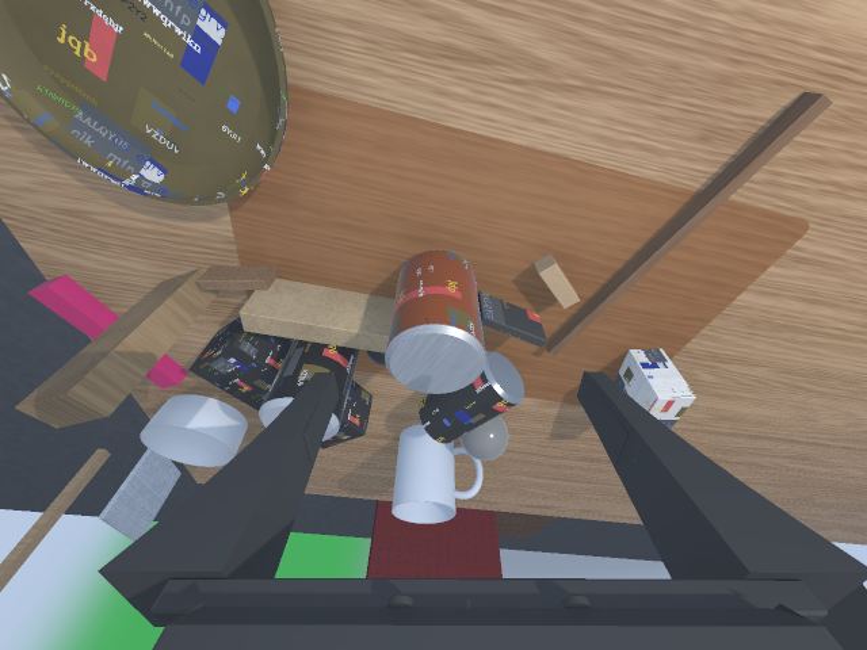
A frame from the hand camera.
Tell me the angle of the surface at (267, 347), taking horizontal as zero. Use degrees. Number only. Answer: 90
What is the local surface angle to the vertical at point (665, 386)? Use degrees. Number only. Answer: 0
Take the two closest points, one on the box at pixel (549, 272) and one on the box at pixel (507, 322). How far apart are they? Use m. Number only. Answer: 0.028
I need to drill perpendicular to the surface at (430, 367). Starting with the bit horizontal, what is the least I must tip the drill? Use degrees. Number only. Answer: 90
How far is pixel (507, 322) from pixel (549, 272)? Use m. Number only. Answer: 0.058
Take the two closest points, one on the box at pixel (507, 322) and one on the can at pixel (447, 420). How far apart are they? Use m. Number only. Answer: 0.050
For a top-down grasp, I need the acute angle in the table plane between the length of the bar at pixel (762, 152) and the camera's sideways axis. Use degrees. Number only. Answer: 64
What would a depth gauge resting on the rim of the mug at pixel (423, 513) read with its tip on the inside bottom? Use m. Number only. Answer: 0.107
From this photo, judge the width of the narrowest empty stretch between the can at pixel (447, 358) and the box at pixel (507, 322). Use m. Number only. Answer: 0.006
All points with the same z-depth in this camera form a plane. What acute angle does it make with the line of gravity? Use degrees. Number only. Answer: 48
